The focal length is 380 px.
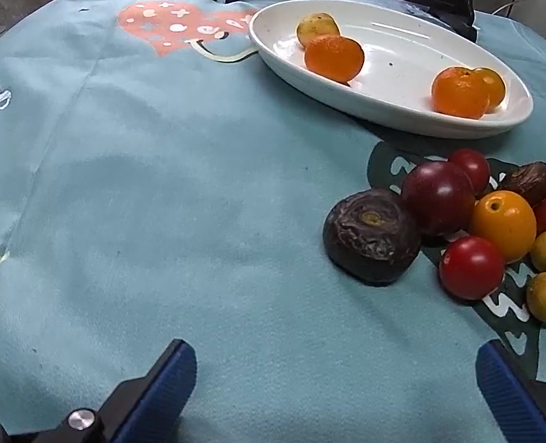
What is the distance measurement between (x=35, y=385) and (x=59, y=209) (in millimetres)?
92

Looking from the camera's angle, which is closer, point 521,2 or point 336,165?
point 336,165

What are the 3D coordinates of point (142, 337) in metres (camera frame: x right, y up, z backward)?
(-0.051, -0.043, -0.134)

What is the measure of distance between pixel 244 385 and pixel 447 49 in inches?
15.53

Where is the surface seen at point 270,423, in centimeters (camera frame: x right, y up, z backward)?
(-0.3, -7.0, -11.8)

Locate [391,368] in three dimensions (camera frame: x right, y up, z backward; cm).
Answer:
(4.5, -5.8, -13.5)

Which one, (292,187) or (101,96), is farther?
(101,96)

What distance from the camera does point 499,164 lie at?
238 millimetres

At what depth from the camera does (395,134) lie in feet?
0.792

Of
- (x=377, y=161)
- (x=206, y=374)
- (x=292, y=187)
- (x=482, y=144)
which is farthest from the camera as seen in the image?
(x=482, y=144)

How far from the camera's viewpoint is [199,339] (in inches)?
5.40

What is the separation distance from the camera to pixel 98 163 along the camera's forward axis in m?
0.194

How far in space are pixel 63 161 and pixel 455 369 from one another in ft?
0.741

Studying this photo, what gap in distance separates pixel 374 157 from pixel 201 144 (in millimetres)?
103

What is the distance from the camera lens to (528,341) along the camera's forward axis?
144 mm

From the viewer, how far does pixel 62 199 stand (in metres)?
0.175

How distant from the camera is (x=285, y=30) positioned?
0.326m

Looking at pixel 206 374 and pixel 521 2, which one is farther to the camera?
pixel 521 2

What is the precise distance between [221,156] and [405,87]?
0.179 meters

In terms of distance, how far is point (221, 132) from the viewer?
0.729 feet

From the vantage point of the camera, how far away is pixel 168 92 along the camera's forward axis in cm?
24.6

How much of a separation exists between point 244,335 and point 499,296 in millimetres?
127

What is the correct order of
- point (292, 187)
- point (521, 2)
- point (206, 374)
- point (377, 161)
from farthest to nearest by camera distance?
point (521, 2) > point (377, 161) > point (292, 187) > point (206, 374)
